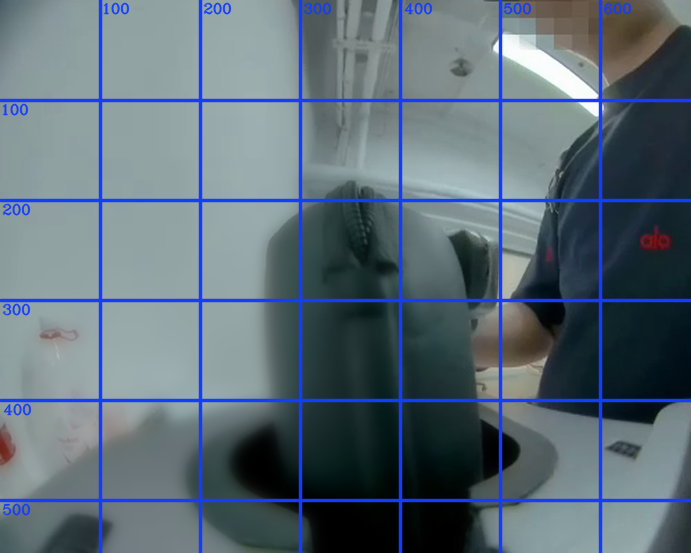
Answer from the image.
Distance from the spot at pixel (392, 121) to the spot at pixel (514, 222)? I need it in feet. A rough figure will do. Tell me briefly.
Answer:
roughly 6 ft
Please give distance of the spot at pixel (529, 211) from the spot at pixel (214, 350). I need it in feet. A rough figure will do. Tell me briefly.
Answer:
Close to 10 ft.
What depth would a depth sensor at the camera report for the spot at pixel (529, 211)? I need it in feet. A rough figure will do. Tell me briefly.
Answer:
Looks like 6 ft.
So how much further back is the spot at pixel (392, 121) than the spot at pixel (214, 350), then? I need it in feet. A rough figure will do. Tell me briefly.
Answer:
That's about 5 ft.
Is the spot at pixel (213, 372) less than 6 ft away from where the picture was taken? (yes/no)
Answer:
Yes.
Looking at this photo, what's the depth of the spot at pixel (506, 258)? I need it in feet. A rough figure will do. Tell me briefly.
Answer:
Depth: 8 ft.
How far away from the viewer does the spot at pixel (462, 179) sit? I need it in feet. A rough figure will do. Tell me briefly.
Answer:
That's 7 ft.
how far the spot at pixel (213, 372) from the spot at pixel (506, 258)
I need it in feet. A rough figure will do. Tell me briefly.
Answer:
Estimated: 11 ft.
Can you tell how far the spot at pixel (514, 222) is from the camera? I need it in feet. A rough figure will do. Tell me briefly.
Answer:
Around 6 ft.
